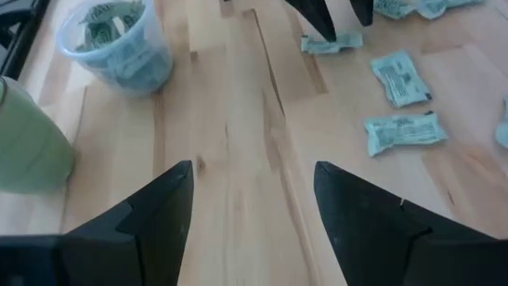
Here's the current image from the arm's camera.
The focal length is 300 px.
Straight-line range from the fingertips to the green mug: 23 cm.
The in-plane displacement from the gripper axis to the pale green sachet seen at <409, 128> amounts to 13 cm to the right and 3 cm down.
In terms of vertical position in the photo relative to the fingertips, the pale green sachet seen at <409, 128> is further up.
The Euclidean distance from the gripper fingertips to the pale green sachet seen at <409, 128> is 18 cm.
